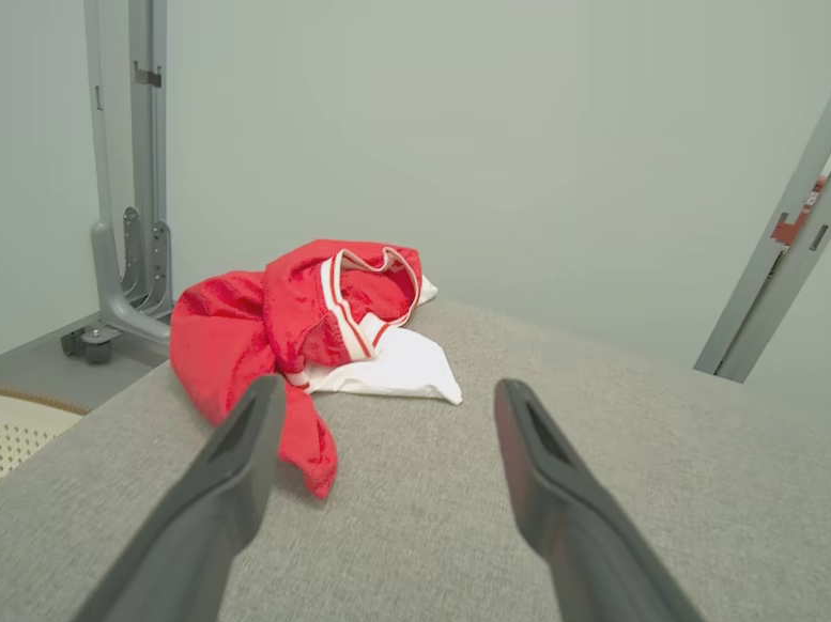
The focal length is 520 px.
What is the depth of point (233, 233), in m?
0.98
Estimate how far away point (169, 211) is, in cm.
101.2
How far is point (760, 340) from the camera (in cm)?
75.2
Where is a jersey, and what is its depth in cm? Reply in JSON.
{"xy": [242, 322], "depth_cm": 35.4}
